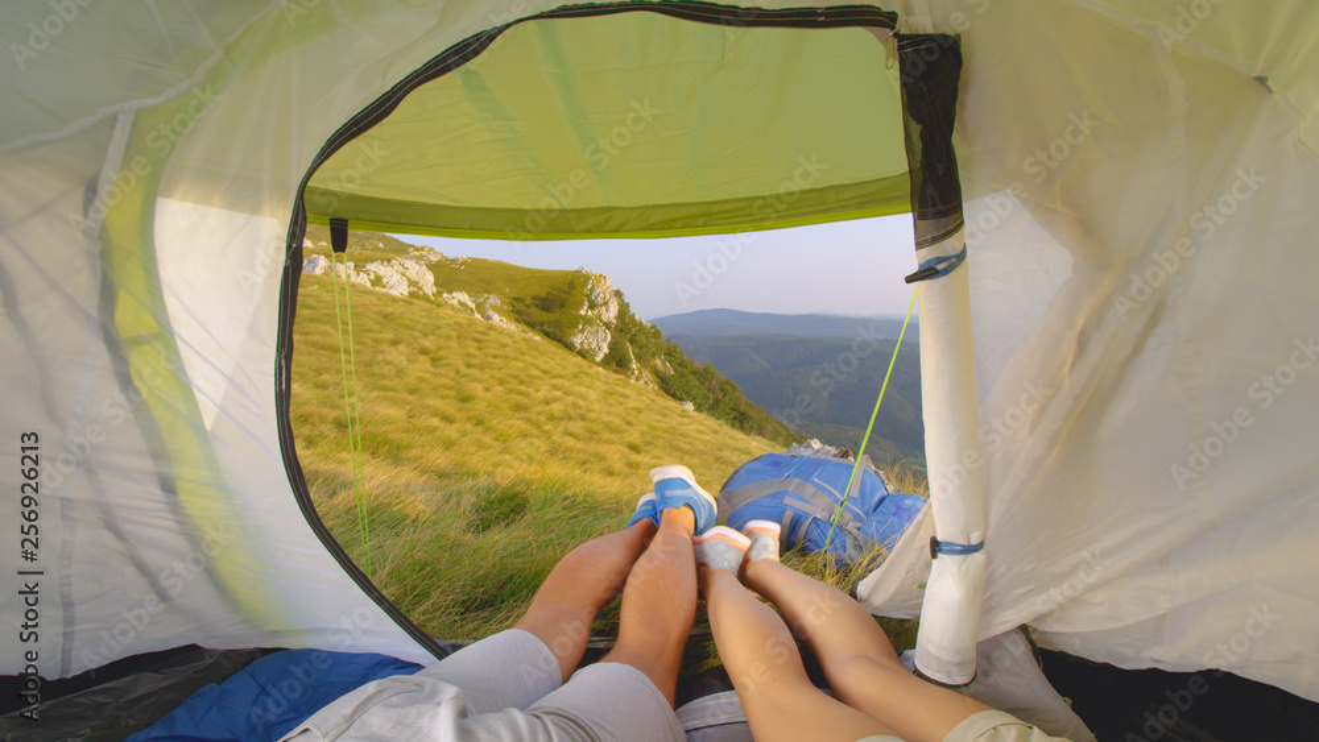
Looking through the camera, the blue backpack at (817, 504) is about 192.5 cm away.
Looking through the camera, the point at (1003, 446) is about 127.8 cm away.
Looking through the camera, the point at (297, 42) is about 129.2 cm away.
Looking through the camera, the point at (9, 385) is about 124.7 cm away.
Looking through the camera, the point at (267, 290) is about 133.7 cm away.
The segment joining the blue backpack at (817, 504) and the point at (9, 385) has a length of 189.1 cm.
